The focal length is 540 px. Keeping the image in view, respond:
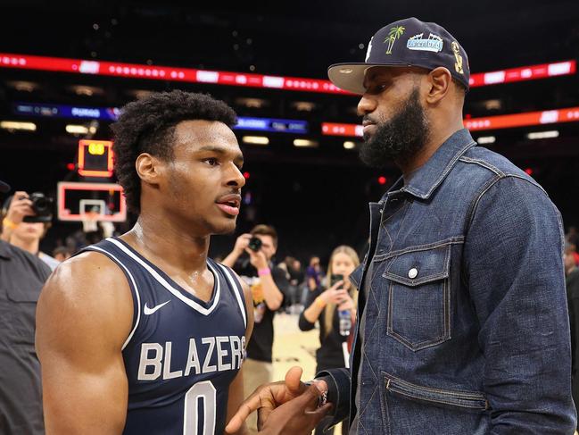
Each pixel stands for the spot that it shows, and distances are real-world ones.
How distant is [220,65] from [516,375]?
57.5 ft

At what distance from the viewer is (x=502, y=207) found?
1293 mm

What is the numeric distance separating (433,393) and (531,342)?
0.28 metres

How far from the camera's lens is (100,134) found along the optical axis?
15453 mm

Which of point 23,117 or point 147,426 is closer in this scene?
point 147,426

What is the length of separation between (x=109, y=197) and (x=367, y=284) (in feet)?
17.4

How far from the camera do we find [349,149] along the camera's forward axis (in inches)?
712

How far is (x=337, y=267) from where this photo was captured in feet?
14.8

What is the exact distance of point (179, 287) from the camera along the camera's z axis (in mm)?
1703

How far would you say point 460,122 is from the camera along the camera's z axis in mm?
1673

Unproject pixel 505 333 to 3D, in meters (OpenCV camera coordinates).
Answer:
(0.49, 0.26, 1.23)

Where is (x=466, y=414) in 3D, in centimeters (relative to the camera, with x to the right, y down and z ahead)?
(43, 48, 132)

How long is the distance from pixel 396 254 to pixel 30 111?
52.4ft

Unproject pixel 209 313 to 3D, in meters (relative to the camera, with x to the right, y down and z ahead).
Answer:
(-0.26, 0.31, 1.75)

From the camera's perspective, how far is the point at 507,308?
1.22 meters

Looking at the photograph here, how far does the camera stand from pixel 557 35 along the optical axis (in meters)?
17.3

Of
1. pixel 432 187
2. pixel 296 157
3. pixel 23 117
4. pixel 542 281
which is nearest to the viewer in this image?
pixel 542 281

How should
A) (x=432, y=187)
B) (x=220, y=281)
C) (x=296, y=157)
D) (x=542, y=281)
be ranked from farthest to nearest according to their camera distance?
(x=296, y=157) > (x=220, y=281) > (x=432, y=187) > (x=542, y=281)

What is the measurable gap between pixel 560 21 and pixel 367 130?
18.6 metres

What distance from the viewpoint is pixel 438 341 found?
1.34 meters

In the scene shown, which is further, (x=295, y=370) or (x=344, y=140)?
(x=344, y=140)

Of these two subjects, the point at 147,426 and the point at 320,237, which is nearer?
the point at 147,426

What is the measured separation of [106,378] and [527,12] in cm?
1970
